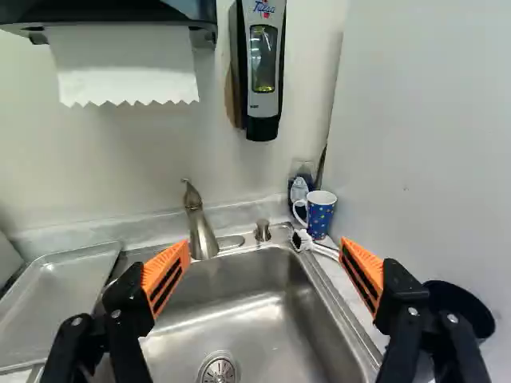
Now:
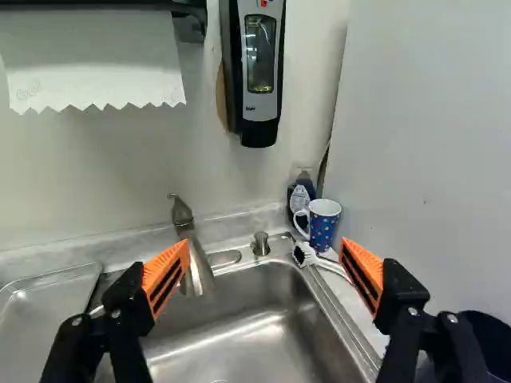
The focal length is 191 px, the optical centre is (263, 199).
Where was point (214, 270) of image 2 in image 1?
[219, 251]
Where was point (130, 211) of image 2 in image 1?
[147, 196]
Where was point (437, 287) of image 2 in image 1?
[415, 265]
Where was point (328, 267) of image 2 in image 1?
[323, 252]
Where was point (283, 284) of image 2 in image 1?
[281, 267]
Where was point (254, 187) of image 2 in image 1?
[257, 178]
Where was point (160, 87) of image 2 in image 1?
[178, 87]
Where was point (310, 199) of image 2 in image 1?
[309, 190]
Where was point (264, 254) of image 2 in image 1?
[265, 240]
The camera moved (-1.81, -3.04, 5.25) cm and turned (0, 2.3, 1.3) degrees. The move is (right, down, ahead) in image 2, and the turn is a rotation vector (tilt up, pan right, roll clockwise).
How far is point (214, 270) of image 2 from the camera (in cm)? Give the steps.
In image 1: (219, 251)
Lens distortion: small
With the camera's turn undone = (219, 251) rotated by (0, -2.3, -1.3) degrees = (212, 253)
Disparity in y = 253 - 270 = -17 px
Pixels from centre = 253 - 199 = 54 px
Depth = (focal length * move down - pixels from centre * move ahead) / disparity = (191 * (-3.04) - 54 * 5.25) / (-17) = (-580.64 - 283.5) / (-17) = -864.14 / (-17) = 50.8 cm
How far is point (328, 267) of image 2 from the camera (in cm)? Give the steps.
In image 1: (323, 252)
Lens distortion: small
With the camera's turn undone = (323, 252) rotated by (0, -2.3, -1.3) degrees = (316, 250)
Disparity in y = 250 - 267 = -17 px
Pixels from centre = 250 - 199 = 51 px
Depth = (focal length * move down - pixels from centre * move ahead) / disparity = (191 * (-3.04) - 51 * 5.25) / (-17) = (-580.64 - 267.75) / (-17) = -848.39 / (-17) = 49.9 cm
